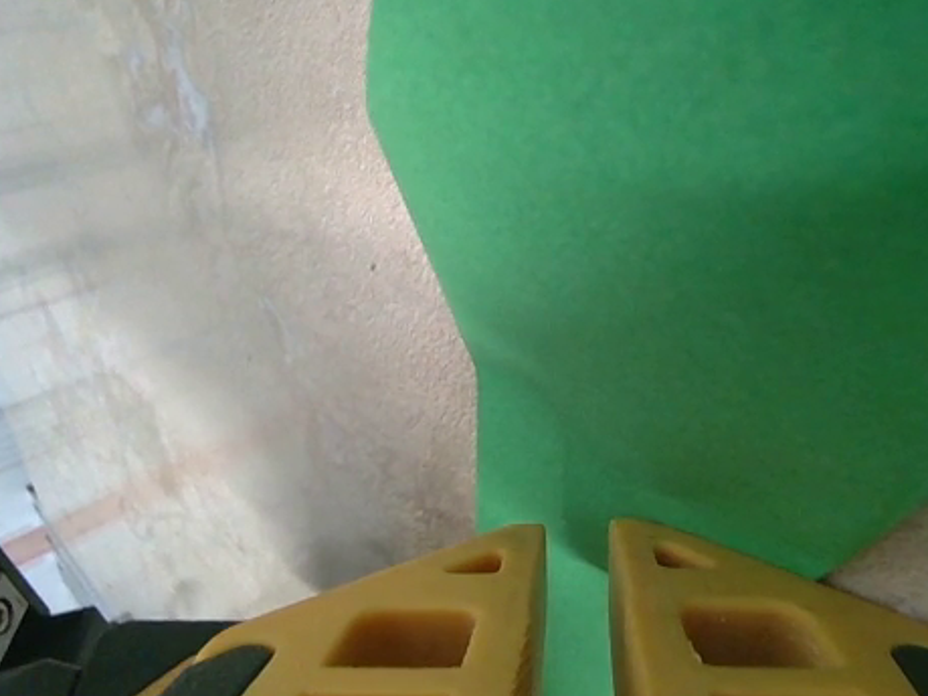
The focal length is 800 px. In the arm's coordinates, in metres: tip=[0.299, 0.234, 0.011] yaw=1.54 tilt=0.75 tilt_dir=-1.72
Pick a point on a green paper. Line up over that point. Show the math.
Green paper: pixel (801, 116)
Where the gripper would land: (596, 547)
Gap right in the picture ≈ 0.021 m
Gap up in the picture ≈ 0.054 m
Picture right, in the arm's axes = (cos(yaw), sin(yaw)) = (cos(1.54), sin(1.54)) = (0.031, 1.000)
Picture up, in the arm's axes = (-sin(yaw), cos(yaw)) = (-1.000, 0.031)
Move = gap right * picture right + gap up * picture up = 0.021 * (0.031, 1.000) + 0.054 * (-1.000, 0.031) = (-0.053, 0.023) m
New position = tip + move = (0.299, 0.234) + (-0.053, 0.023) = (0.246, 0.257) m
Distance to move = sqrt((-0.053)^2 + 0.023^2) = 0.058 m
Already lined up (within 0.02 m)? 0.058 >= 0.02, so no
